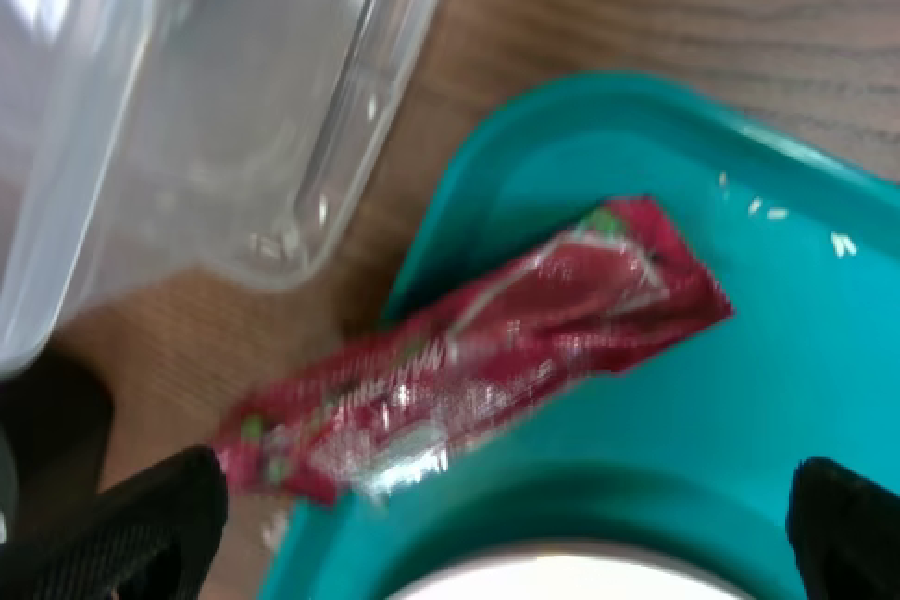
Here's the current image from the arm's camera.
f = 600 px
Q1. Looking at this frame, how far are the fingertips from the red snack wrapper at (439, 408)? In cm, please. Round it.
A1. 8

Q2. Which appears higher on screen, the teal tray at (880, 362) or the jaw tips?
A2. the teal tray at (880, 362)

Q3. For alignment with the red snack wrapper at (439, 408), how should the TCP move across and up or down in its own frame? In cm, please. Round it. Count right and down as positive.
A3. (-2, 4)

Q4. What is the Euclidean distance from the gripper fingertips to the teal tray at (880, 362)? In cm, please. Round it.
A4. 13

